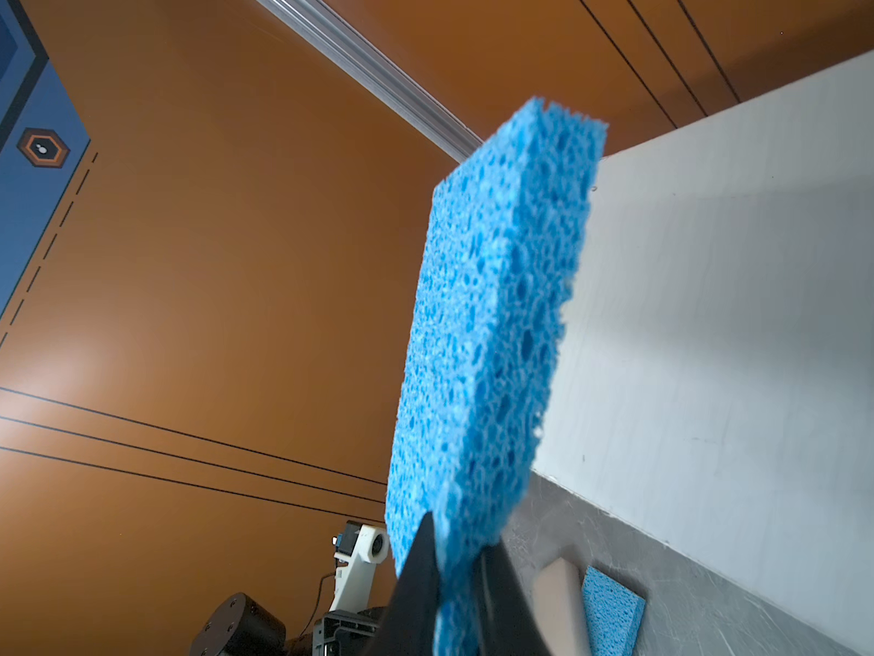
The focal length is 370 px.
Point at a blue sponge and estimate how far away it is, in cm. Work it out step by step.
Location: (510, 206)
Edge pixels: (436, 545), (534, 99)
Span in the image = √((534 − 436)² + (545 − 99)²) = 457 px
True span ≈ 7.9 cm
Distance from the camera = focal length × true span / span in the image = 370 × 7.9 / 457 = 6.4 cm
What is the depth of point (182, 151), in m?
0.525
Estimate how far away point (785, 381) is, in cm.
12.9
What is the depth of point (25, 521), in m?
0.517
